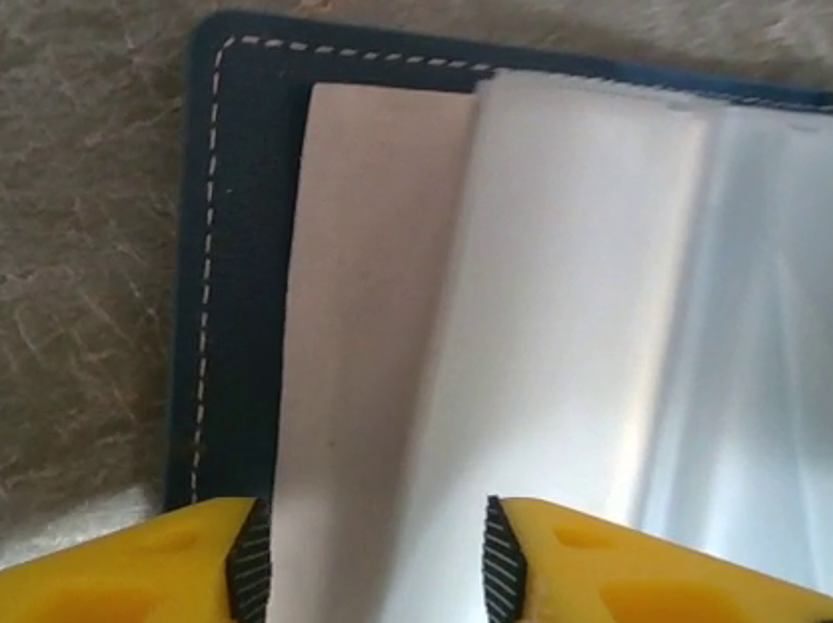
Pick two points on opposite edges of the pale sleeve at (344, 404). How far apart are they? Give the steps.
Physical size ~ 1.8 cm
Edges: (280, 397), (411, 413)
Size in pixels = sqrt((411 - 280)**2 + (413 - 397)**2) = 132 px
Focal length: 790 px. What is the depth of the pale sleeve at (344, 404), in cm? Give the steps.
Distance from the camera = focal length * physical size / size in pixels = 790 * 1.8 / 132 = 10.8 cm
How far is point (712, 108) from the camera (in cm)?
11.7
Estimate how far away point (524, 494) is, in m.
0.115
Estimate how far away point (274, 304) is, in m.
0.101
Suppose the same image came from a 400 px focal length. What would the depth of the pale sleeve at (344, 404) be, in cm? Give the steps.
Distance from the camera = focal length * physical size / size in pixels = 400 * 1.8 / 132 = 5.5 cm
